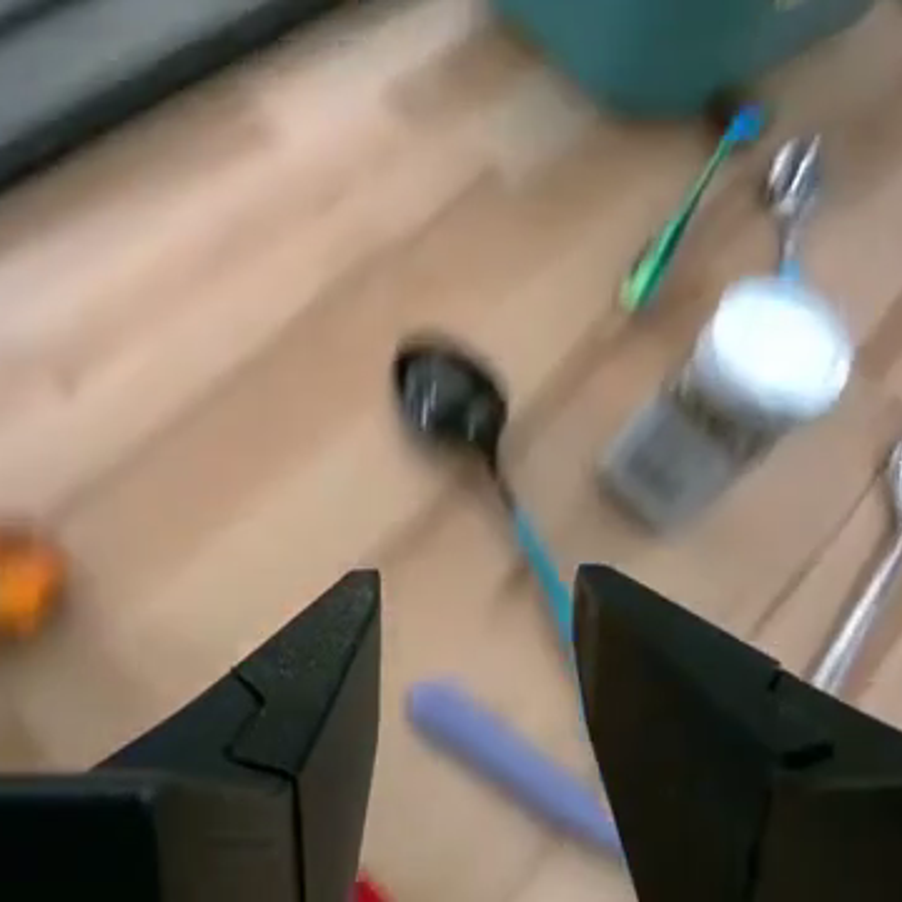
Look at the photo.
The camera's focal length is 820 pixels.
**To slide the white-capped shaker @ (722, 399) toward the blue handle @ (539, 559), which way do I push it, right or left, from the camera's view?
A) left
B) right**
A

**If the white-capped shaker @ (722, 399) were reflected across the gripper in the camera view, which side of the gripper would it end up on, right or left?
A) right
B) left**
B

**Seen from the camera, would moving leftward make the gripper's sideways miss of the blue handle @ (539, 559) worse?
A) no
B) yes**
B

